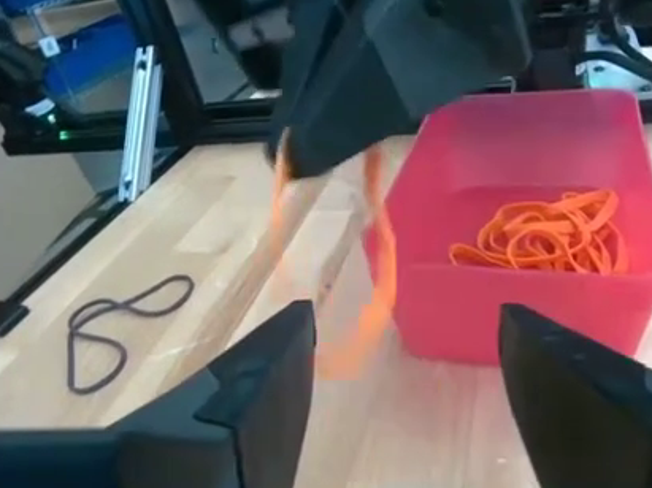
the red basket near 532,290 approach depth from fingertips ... 3.5 in
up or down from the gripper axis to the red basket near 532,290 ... down
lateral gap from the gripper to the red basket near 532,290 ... right 2.2 in
